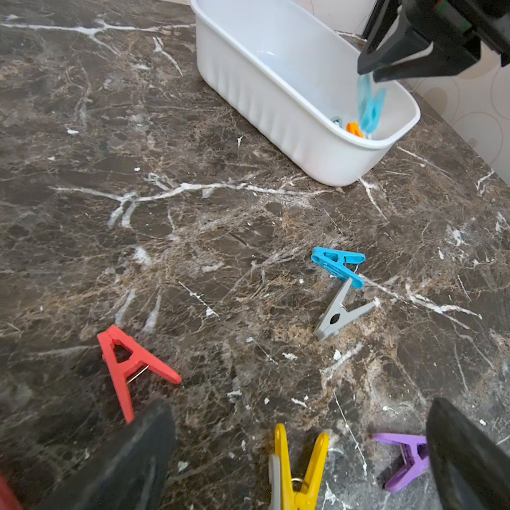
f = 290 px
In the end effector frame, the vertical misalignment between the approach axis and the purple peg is ten centimetres down.
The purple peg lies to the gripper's right.
